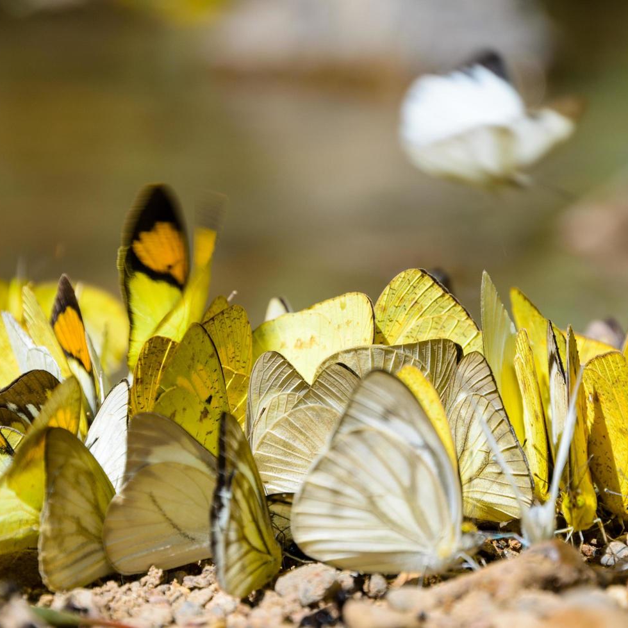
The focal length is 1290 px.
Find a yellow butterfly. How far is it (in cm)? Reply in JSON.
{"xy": [163, 268], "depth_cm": 19.0}
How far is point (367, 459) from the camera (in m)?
0.150
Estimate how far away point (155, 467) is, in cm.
15.4
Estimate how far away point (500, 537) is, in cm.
16.2
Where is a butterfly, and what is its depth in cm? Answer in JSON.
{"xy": [382, 489], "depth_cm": 15.2}
